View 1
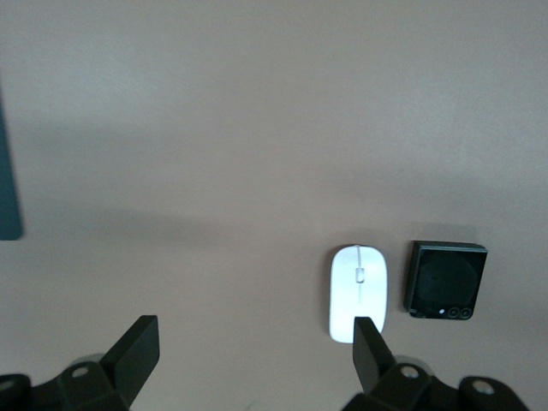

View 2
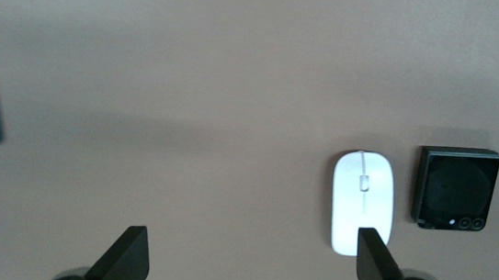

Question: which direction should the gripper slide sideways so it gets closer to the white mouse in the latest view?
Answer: Right

